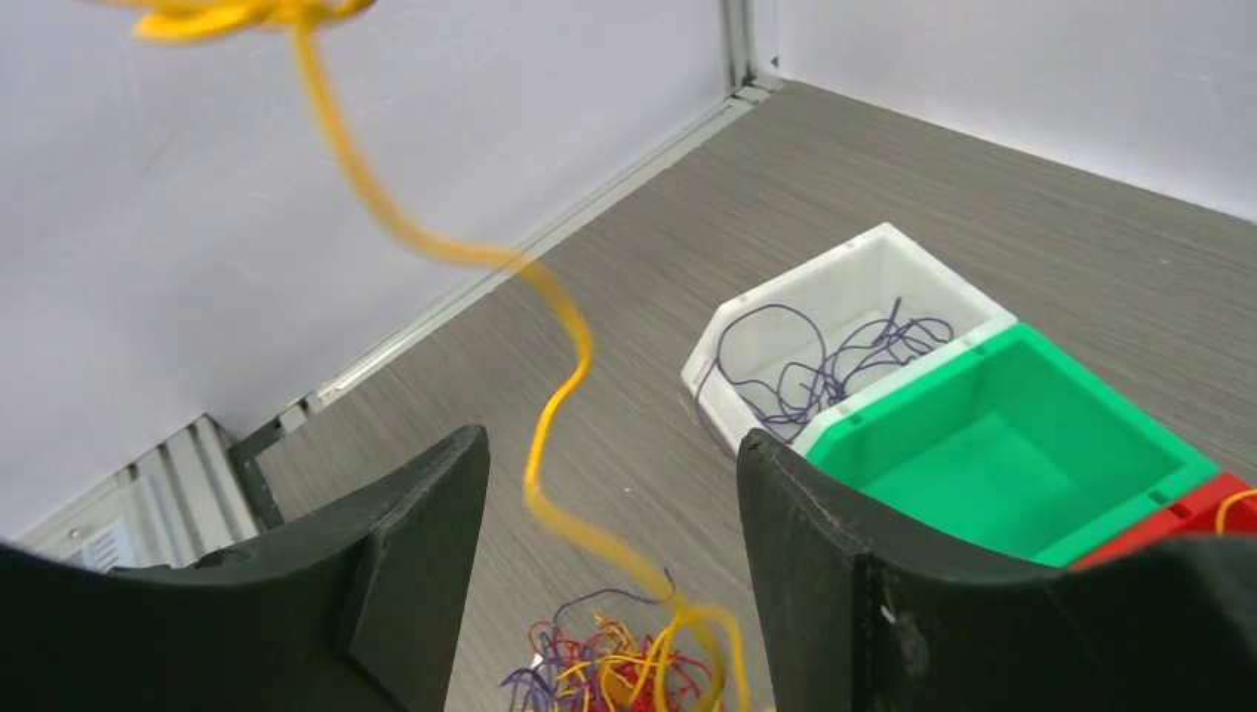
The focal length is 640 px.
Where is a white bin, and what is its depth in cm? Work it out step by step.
Position in the image: (875, 273)
Opposite edges: (706, 414), (945, 266)
Size in the image = √((945 - 706)² + (414 - 266)²) = 281 px
Physical size ≈ 18.8 cm
Depth = focal length · physical size / size in the image = 640 · 18.8 / 281 = 42.8 cm
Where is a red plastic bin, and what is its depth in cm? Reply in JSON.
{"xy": [1189, 515], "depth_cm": 29.7}
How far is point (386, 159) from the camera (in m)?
0.598
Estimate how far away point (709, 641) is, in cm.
38.6
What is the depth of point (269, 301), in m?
0.597
